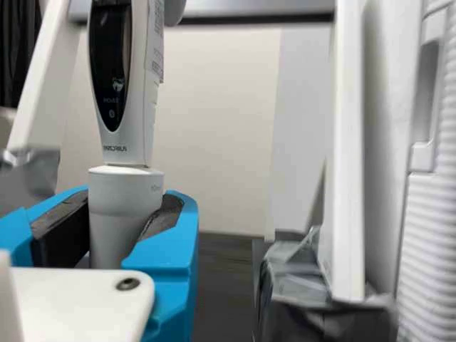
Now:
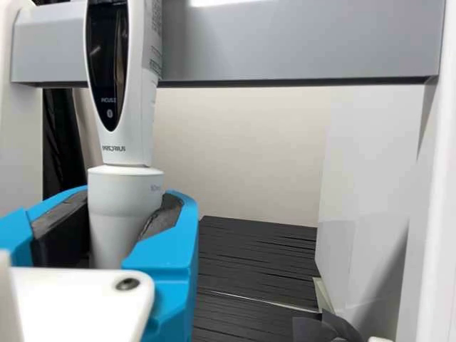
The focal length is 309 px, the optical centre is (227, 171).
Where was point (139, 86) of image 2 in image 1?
moved
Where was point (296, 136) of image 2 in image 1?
[244, 164]
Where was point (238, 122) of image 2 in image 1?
[194, 151]
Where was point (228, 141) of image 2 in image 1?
[184, 167]
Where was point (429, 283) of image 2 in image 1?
[338, 105]
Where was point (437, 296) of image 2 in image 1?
[343, 110]
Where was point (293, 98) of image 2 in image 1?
[242, 132]
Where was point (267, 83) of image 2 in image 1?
[249, 15]
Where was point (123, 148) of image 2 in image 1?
moved
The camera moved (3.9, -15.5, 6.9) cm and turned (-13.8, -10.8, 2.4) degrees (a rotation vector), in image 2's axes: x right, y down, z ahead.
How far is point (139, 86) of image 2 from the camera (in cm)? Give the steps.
In image 1: it moved, so can't triangulate
Estimated depth: about 10.9 cm
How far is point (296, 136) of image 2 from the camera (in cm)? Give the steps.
In image 1: (244, 164)
Lens distortion: small
Without the rotation = (244, 164) rotated by (13.8, 10.8, -2.4) degrees = (304, 84)
Shift in y = 84 - 136 = -52 px
Pixels from centre = 84 - 171 = -87 px
Depth = (focal length * move down - pixels from centre * move ahead) / shift = (309 * (-15.5) - (-87) * 6.9) / (-52) = (-4789.5 - (-600.3)) / (-52) = -4189.2 / (-52) = 80.6 cm
